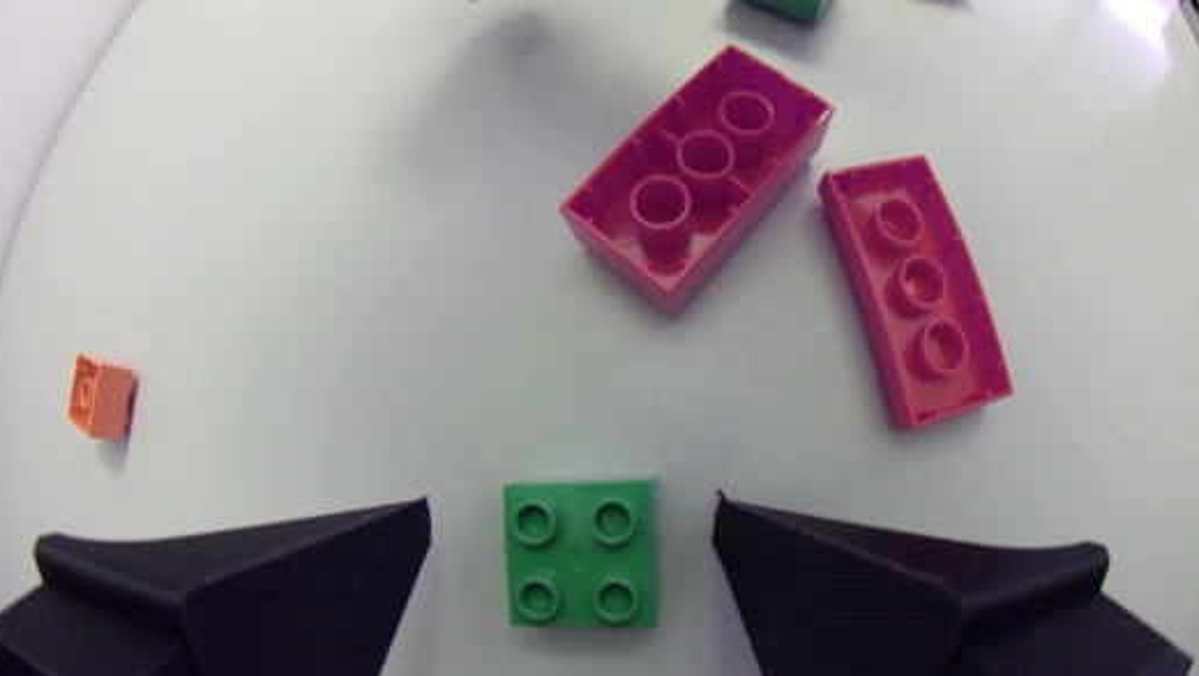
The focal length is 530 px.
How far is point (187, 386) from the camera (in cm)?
16.0
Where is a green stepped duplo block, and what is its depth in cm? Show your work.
Pixel: (579, 522)
Endpoints: (508, 553), (653, 553)
Size in pixels = 653 - 508 = 145 px
Physical size: about 3.0 cm
Distance from the camera = focal length * physical size / size in pixels = 530 * 3.0 / 145 = 11.0 cm
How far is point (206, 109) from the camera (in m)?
0.19
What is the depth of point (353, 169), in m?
0.15
